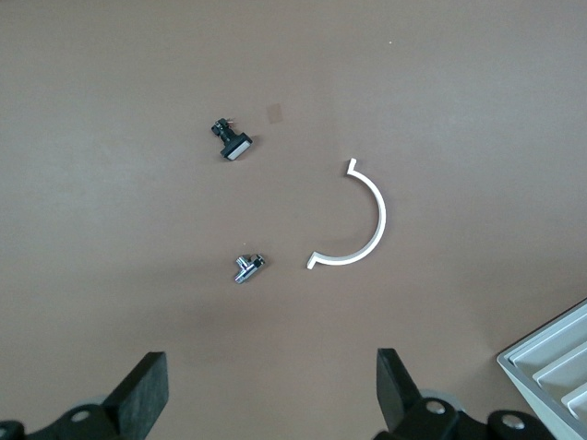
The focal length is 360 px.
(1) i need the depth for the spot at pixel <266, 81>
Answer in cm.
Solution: 58.4 cm
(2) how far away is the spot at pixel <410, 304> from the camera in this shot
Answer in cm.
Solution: 60.8 cm
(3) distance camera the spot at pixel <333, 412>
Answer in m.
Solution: 0.638 m
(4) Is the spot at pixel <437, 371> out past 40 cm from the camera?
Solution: yes
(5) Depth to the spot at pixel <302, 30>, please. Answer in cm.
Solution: 57.2 cm
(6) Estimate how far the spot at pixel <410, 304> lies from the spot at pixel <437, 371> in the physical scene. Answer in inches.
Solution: 5.2 in
